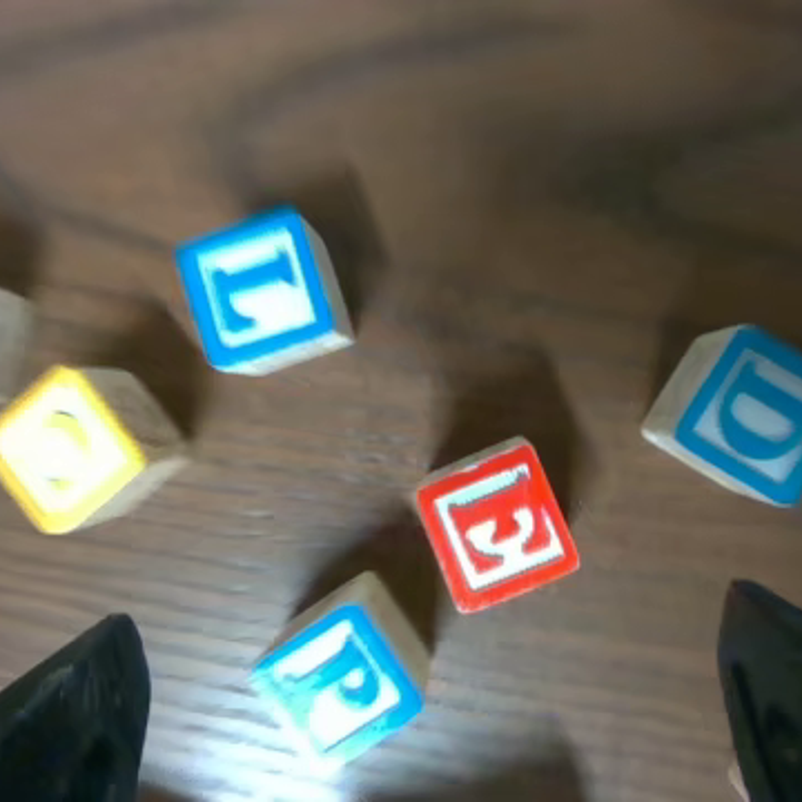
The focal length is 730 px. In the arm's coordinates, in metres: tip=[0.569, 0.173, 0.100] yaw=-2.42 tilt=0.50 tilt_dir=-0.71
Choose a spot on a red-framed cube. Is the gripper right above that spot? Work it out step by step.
Red-framed cube: at (488, 509)
Going straight down, the gripper lands at: (433, 575)
Gap right in the image ≈ 0.012 m
Gap up in the image ≈ 0.015 m
Image right, in the arm's axes = (cos(yaw), sin(yaw)) = (cos(-2.42), sin(-2.42)) = (-0.751, -0.661)
Image up, in the arm's axes = (-sin(yaw), cos(yaw)) = (0.661, -0.751)
Move = gap right × image right + gap up × image up = 0.012 × (-0.751, -0.661) + 0.015 × (0.661, -0.751) = (0.001, -0.019) m
New position = tip + move = (0.569, 0.173) + (0.001, -0.019) = (0.570, 0.154) m
Distance to move = √(0.001² + (-0.019)²) = 0.019 m
Lined up (within 0.02 m)? 0.019 < 0.02, so yes
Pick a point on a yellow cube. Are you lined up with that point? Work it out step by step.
Yellow cube: at (83, 446)
Going straight down, the gripper lands at: (433, 575)
Gap right in the image ≈ -0.082 m
Gap up in the image ≈ 0.028 m
Image right, in the arm's axes = (cos(yaw), sin(yaw)) = (cos(-2.42), sin(-2.42)) = (-0.751, -0.661)
Image up, in the arm's axes = (-sin(yaw), cos(yaw)) = (0.661, -0.751)
Move = gap right × image right + gap up × image up = -0.082 × (-0.751, -0.661) + 0.028 × (0.661, -0.751) = (0.080, 0.033) m
New position = tip + move = (0.569, 0.173) + (0.080, 0.033) = (0.649, 0.206) m
Distance to move = √(0.080² + 0.033²) = 0.087 m
Lined up (within 0.02 m)? 0.087 ≥ 0.02, so no
